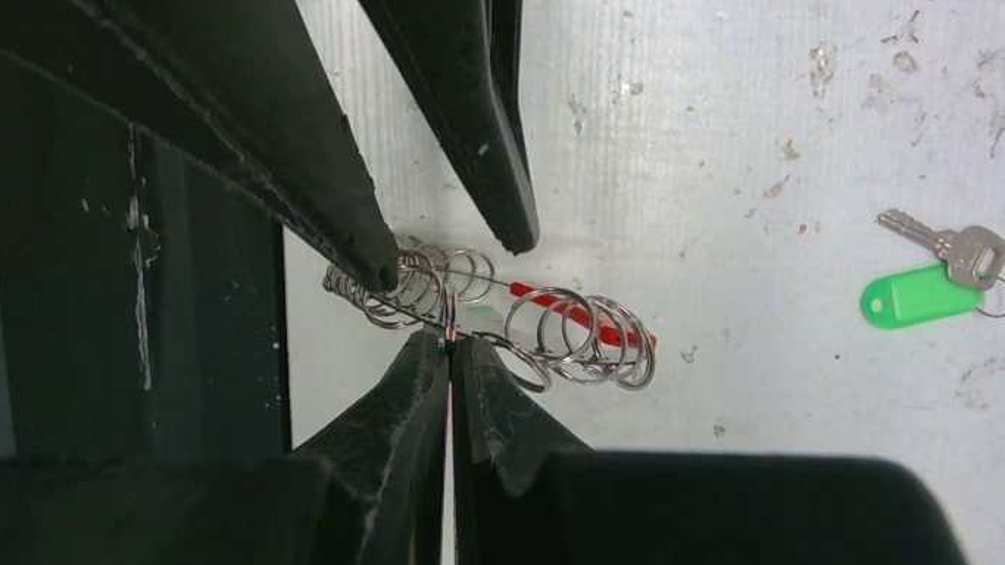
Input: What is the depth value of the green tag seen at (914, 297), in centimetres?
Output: 26.5cm
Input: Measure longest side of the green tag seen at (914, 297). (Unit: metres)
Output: 0.041m
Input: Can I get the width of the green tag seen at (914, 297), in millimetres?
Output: 22mm
